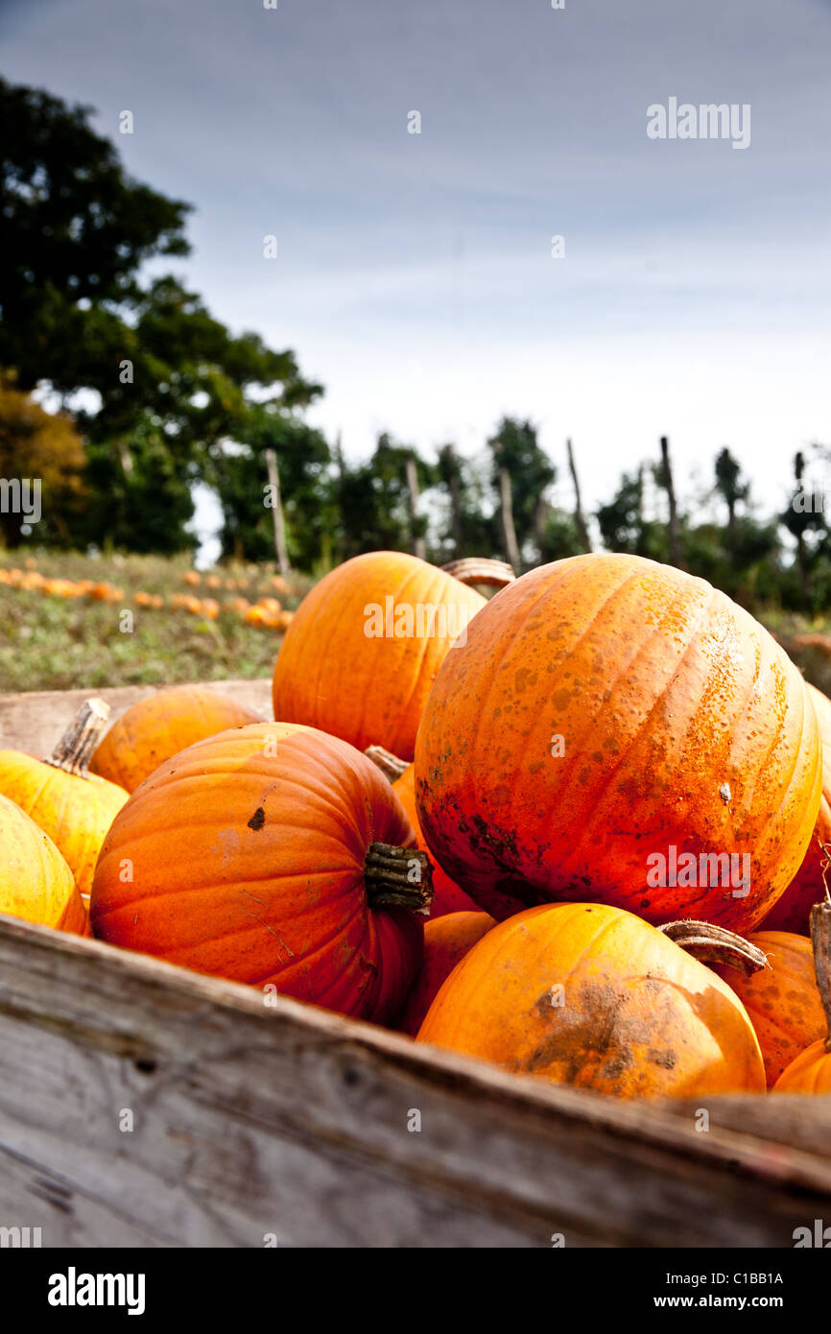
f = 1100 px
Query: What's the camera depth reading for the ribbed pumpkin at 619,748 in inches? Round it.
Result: 31
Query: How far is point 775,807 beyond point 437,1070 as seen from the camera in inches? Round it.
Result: 14
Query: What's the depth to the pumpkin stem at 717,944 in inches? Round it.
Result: 30
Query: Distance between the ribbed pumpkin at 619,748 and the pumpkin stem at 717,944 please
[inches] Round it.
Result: 6
